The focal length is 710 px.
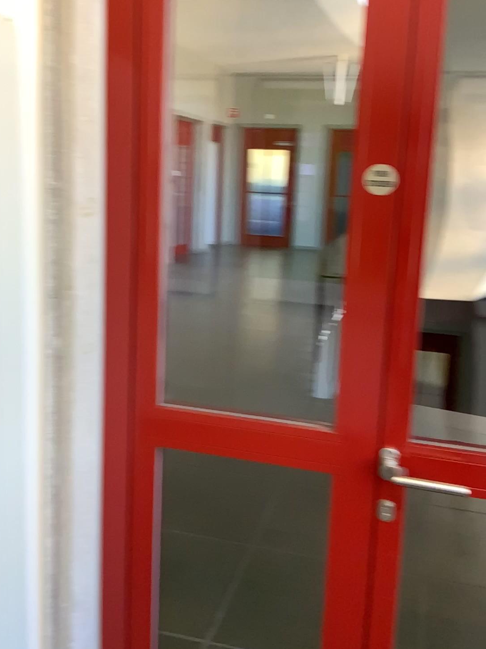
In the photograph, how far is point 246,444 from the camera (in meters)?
1.57

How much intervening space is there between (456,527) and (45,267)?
260cm

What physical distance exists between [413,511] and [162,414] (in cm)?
228

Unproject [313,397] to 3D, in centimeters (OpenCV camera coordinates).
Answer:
(47, 49, 485)

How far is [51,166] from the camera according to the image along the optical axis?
57.6 inches

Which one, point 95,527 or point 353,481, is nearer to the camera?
point 353,481

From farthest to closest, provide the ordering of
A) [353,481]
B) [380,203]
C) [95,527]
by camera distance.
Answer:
[95,527] > [353,481] > [380,203]

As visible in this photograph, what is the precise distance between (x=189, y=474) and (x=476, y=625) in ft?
5.29

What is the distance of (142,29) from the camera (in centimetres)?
144

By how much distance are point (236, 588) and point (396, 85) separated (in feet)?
7.06

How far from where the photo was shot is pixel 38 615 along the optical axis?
170 cm

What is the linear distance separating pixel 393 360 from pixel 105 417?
658 mm

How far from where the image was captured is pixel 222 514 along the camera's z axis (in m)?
3.42

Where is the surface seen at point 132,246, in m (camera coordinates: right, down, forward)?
(-0.24, -0.17, 1.54)

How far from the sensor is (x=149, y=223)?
1.54 meters

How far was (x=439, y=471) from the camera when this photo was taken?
148 centimetres

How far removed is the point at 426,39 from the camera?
4.26 feet

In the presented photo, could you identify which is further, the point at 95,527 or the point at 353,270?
the point at 95,527

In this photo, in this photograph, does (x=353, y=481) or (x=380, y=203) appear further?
(x=353, y=481)

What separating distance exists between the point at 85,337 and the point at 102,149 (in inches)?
16.2

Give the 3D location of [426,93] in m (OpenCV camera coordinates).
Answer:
(0.34, -0.43, 1.32)

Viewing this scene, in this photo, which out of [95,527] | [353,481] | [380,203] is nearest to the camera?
[380,203]

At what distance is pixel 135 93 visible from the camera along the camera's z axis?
4.81 ft
